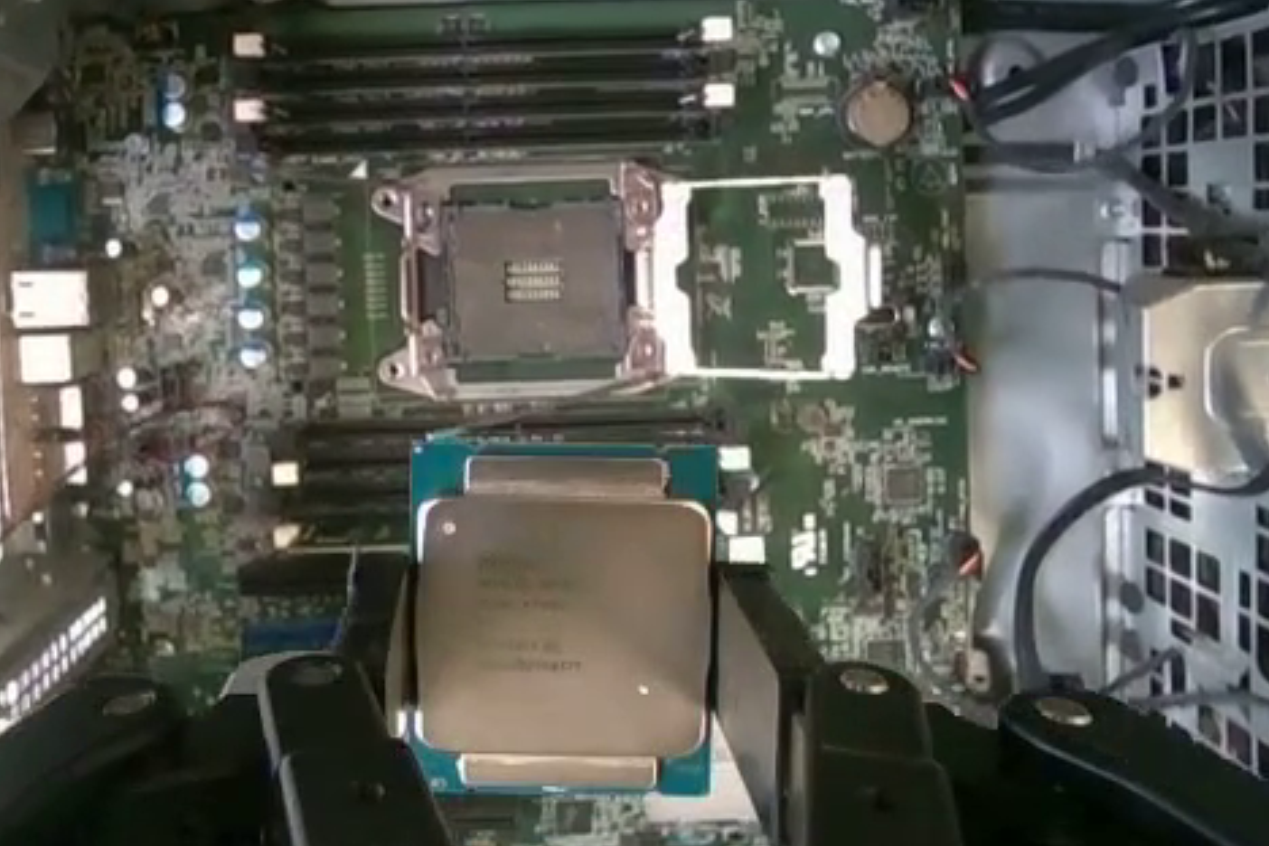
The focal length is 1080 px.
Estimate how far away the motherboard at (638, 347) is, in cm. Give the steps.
Actual size ≈ 28.0 cm
Endpoints: (107, 356), (958, 343)
Size in the image = √((958 - 107)² + (356 - 343)²) = 851 px
Distance from the camera = focal length × actual size / size in the image = 1080 × 28.0 / 851 = 35.5 cm
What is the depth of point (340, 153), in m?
0.35
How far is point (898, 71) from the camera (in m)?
0.35
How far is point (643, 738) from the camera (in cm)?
15.7
